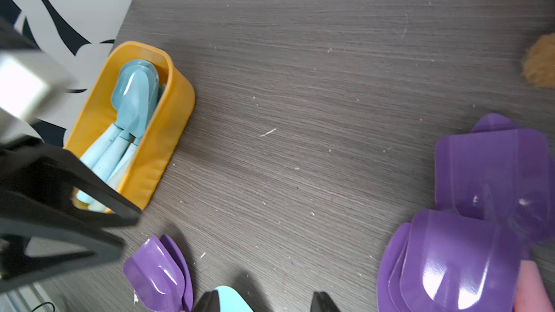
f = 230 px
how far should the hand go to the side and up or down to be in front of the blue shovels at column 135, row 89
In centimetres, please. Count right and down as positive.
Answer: [-20.3, -3.8]
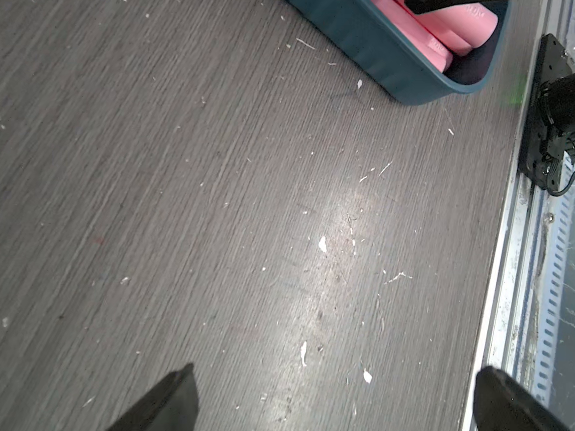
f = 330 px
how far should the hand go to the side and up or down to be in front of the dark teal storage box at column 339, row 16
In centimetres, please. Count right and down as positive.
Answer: [0.8, -9.3]
